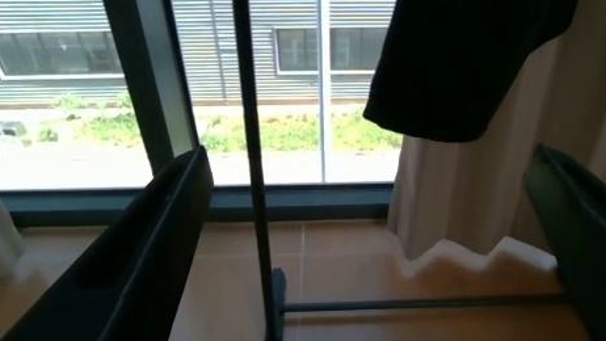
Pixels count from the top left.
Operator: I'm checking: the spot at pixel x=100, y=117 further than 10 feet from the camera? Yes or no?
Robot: No.
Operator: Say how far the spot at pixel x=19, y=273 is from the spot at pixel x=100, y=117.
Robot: 2 feet.
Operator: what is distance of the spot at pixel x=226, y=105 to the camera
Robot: 5 feet.
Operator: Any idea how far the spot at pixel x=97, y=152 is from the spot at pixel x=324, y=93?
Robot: 3 feet.
